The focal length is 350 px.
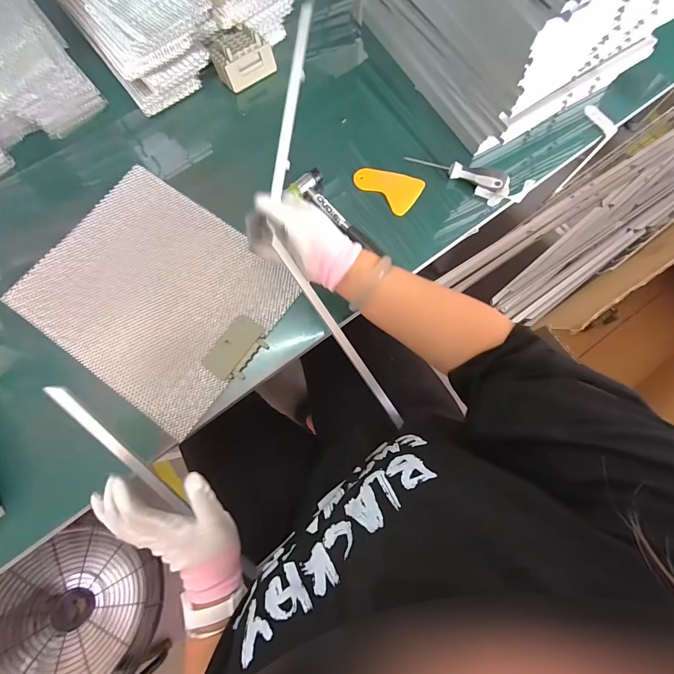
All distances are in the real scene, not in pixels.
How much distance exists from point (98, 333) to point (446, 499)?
0.480 m

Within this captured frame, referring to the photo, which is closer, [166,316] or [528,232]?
[166,316]

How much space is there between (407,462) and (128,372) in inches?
14.98

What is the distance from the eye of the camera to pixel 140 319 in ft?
1.613

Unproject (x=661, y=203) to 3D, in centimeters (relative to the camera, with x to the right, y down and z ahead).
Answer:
(66.9, -27.6, 72.2)

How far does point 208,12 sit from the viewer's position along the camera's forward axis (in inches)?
21.72

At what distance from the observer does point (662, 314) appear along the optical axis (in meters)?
0.904

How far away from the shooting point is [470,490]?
0.254 m

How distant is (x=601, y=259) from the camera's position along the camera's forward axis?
0.717 m

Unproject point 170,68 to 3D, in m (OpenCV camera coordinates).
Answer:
(-0.256, -0.413, 0.538)

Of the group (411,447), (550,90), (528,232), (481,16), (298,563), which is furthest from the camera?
(528,232)

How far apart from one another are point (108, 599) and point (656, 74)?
5.697 feet

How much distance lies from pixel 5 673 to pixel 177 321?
33.00 inches

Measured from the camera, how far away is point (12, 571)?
29.50 inches

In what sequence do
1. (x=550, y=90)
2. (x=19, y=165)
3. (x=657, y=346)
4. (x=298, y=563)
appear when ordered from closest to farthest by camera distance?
(x=298, y=563), (x=550, y=90), (x=19, y=165), (x=657, y=346)

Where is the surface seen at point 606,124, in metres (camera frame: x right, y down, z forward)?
(0.445, -0.350, 0.577)

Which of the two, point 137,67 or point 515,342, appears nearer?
point 515,342

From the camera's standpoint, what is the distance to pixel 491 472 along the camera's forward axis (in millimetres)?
258

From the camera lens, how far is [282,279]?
1.651 ft

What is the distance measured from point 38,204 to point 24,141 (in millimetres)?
109

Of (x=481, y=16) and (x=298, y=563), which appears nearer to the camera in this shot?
(x=298, y=563)

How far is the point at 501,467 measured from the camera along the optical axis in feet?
0.848

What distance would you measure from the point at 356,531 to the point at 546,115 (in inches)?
24.44
